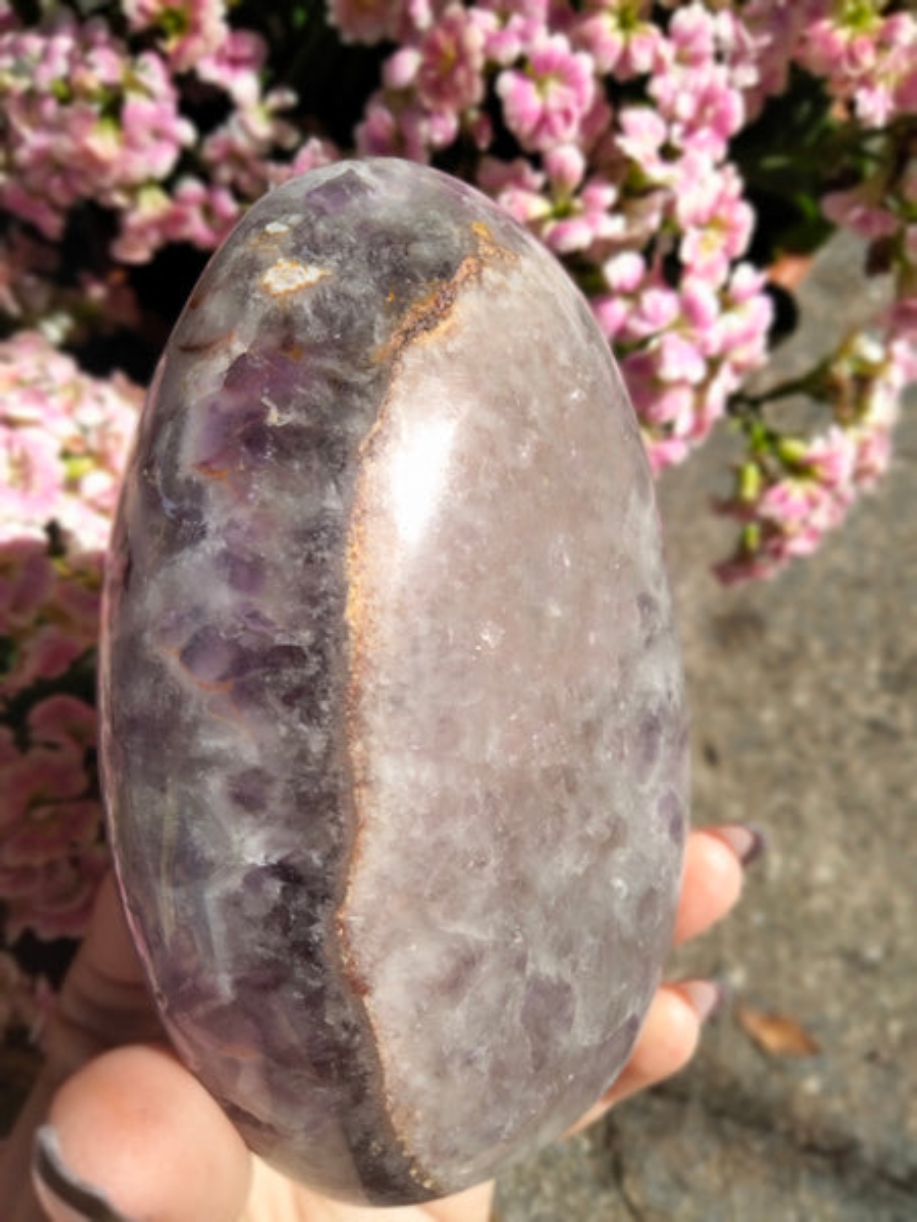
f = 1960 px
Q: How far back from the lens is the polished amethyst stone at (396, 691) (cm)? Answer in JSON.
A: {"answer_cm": 22.1}
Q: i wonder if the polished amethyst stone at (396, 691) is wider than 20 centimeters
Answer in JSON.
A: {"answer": false}
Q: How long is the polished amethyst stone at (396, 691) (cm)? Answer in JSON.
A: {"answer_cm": 12.0}
